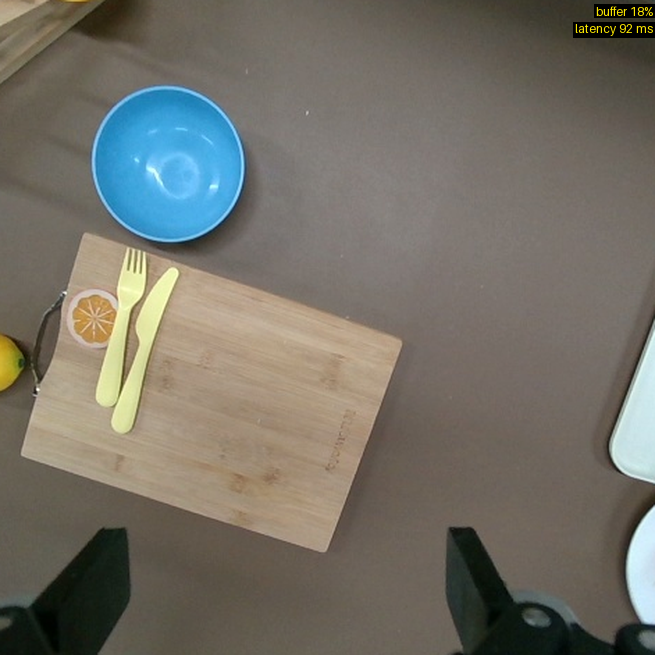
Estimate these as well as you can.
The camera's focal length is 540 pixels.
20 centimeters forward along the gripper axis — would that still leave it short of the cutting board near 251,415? Yes
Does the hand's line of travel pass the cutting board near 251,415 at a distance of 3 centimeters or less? No
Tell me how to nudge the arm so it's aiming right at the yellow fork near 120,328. Needs 18.9 centimeters left and 3.7 centimeters up to point at the yellow fork near 120,328.
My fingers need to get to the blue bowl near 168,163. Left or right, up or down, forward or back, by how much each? Roughly 13.9 centimeters left, 19.7 centimeters up and 37.2 centimeters forward.
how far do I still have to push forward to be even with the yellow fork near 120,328 Still 36.7 centimeters.
